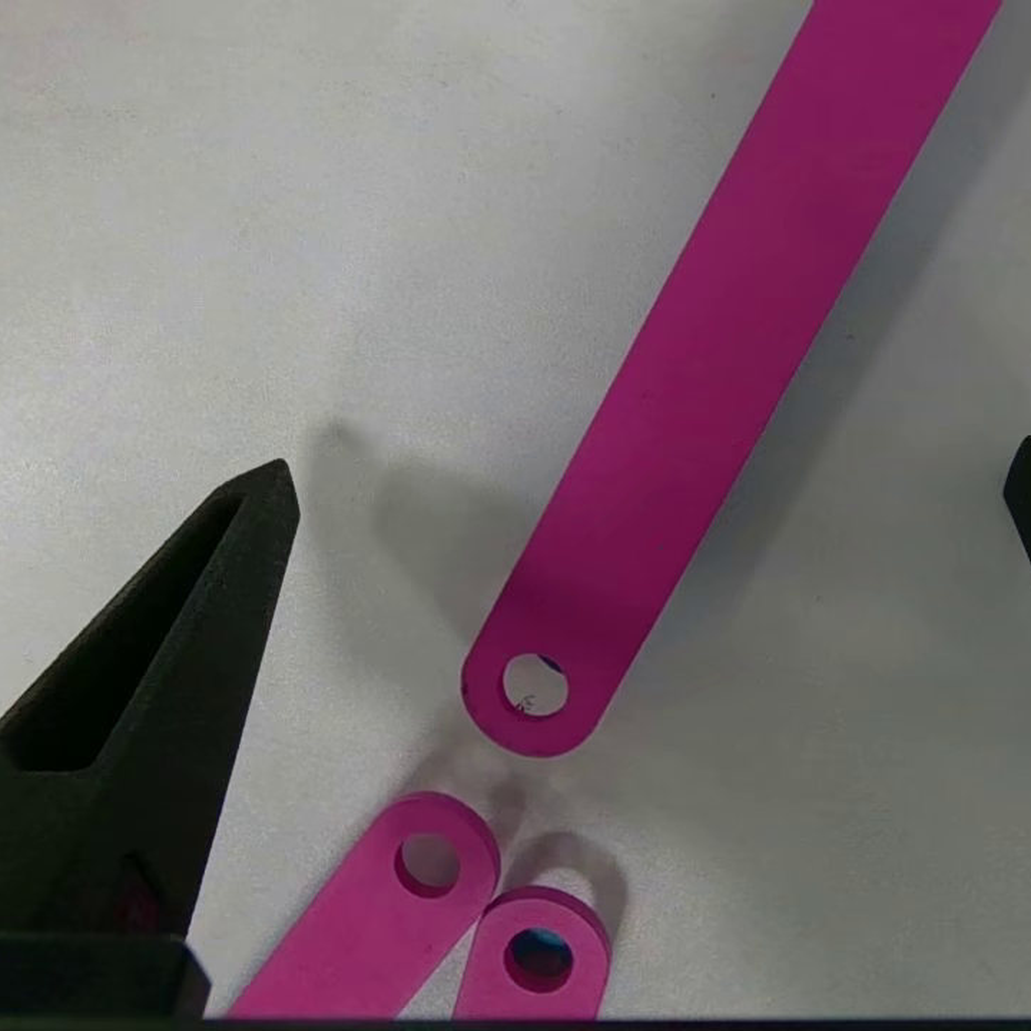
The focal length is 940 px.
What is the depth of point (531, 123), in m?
0.131
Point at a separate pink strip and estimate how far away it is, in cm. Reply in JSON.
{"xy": [504, 993], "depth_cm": 13.1}
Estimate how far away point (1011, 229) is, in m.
0.125
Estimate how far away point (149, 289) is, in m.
0.139
